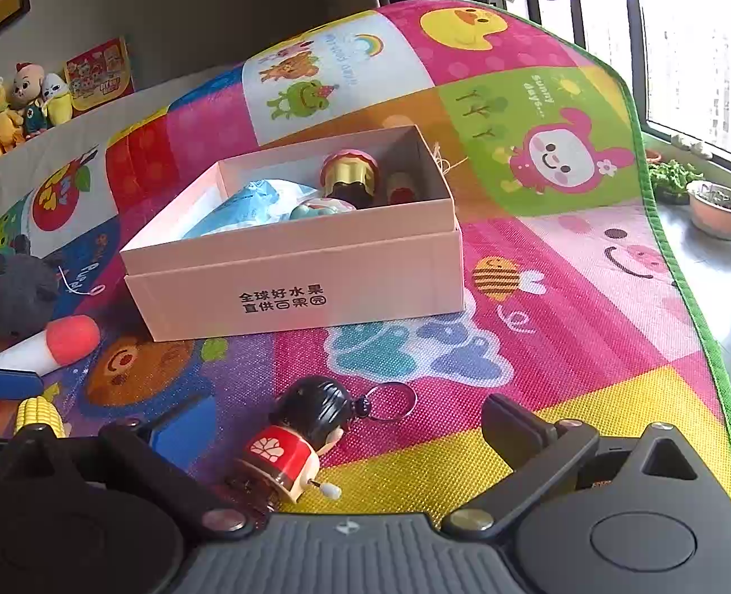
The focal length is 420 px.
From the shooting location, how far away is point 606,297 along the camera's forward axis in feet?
0.753

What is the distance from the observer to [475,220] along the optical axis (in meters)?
0.334

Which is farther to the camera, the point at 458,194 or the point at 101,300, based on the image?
the point at 458,194

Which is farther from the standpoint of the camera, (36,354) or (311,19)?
(311,19)

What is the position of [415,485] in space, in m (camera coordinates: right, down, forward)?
(0.019, 0.071, 0.146)

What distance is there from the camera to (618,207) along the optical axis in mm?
335

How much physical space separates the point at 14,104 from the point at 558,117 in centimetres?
160.6

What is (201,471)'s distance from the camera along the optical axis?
6.43 inches

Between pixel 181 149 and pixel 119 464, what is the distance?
1.431 feet

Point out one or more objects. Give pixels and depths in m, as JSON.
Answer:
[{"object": "doll keychain", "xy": [302, 436], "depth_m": 0.133}, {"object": "pink box", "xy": [296, 277], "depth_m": 0.221}, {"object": "colourful cartoon play mat", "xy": [567, 312], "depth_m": 0.220}]

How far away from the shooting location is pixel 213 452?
0.567 feet

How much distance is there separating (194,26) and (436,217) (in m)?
1.222

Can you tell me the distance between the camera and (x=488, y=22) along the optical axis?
0.438 metres

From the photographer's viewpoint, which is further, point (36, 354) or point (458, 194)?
point (458, 194)

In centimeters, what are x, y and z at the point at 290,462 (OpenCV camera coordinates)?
(-2.3, 5.2, 12.3)

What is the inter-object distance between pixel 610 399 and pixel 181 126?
47.5cm

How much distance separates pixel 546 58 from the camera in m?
0.406

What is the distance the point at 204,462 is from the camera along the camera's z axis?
168 mm
